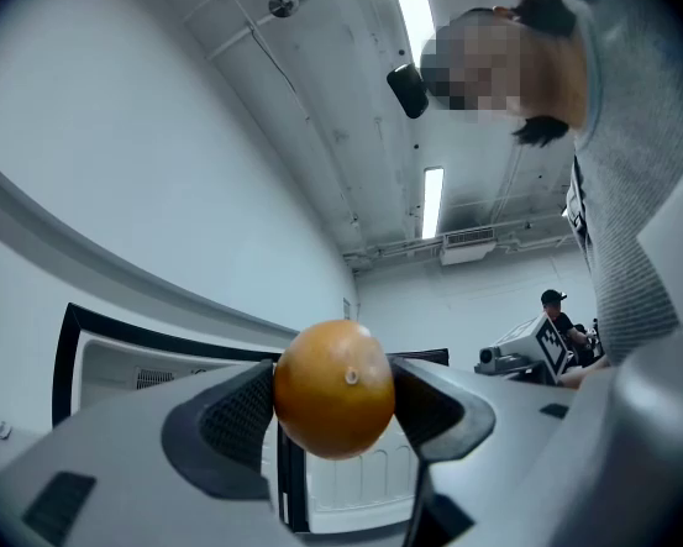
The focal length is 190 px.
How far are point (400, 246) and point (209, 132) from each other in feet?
10.556

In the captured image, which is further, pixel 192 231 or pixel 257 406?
pixel 192 231

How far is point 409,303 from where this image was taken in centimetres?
343.8

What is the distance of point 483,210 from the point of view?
2.799m

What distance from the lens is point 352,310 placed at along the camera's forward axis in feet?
11.264

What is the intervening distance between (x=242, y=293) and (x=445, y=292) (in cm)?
339.5

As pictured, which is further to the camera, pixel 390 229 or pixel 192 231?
pixel 390 229

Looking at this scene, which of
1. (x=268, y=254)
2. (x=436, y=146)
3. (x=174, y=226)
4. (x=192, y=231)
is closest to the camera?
(x=174, y=226)

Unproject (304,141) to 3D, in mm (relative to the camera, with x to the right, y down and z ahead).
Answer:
(-365, -1352, 1633)

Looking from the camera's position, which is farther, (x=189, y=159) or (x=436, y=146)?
(x=436, y=146)

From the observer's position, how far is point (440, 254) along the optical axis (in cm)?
331.8

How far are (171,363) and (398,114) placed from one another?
237.7 centimetres

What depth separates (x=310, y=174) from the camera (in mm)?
1995

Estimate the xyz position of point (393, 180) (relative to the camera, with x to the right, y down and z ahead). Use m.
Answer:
(0.707, -1.240, 2.309)

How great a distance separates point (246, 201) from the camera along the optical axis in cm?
119.5

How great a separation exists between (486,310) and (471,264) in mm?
916

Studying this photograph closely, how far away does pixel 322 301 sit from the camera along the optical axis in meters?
2.251

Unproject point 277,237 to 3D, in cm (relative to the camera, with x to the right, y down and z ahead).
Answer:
(-54.9, -30.8, 152.3)

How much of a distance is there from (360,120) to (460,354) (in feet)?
12.203

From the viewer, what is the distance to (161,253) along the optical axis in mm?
609

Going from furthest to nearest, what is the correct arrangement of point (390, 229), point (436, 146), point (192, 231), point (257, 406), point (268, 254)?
point (390, 229), point (436, 146), point (268, 254), point (192, 231), point (257, 406)

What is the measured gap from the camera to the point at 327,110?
149.2 centimetres

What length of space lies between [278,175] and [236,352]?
5.990 feet
